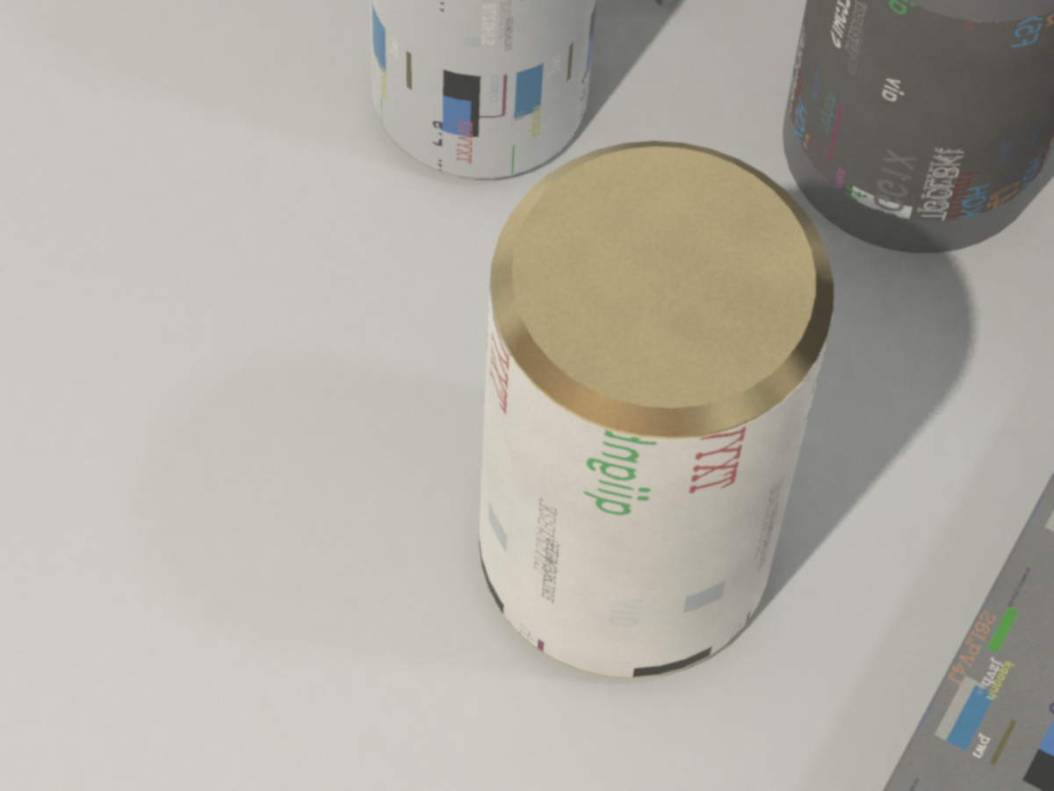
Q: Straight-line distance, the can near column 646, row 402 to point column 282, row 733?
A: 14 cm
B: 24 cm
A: A
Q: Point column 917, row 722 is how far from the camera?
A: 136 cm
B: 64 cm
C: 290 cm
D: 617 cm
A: B
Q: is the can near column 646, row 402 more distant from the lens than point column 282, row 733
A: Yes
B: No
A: B
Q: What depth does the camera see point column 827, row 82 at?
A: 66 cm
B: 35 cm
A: A
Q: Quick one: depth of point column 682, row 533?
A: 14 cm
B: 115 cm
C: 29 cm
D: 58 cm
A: D
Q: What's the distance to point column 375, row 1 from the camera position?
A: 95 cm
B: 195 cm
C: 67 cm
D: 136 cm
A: C
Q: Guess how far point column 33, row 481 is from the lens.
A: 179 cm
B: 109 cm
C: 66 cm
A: C
